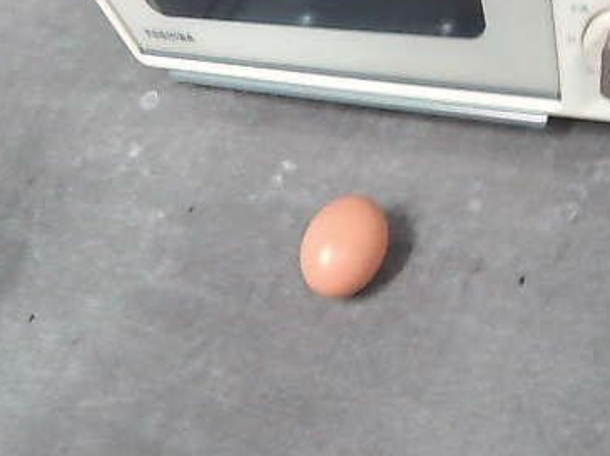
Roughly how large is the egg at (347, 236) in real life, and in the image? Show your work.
Physical size ≈ 5.7 cm
Opposite edges: (327, 297), (361, 195)
Size in the image = √((361 - 327)² + (297 - 195)²) = 108 px
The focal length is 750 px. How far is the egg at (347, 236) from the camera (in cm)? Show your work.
Depth = focal length × physical size / size in the image = 750 × 5.7 / 108 = 39.6 cm
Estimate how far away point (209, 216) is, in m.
0.47
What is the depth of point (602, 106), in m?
0.36
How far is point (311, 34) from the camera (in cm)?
42.8
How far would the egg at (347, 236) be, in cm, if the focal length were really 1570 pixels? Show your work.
Depth = focal length × physical size / size in the image = 1570 × 5.7 / 108 = 82.9 cm
